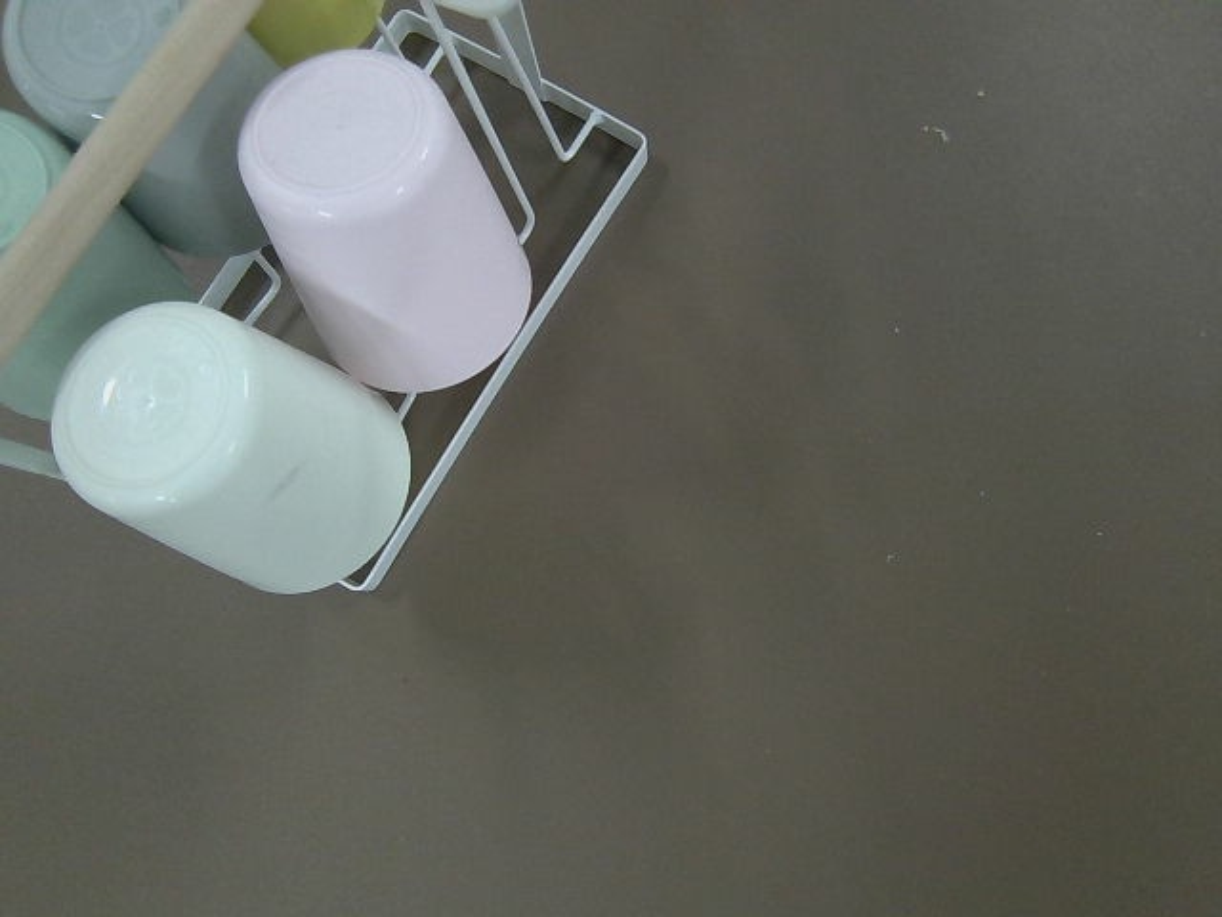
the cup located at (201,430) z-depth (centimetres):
21.7
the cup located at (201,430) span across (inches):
2.4
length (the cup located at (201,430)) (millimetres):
100
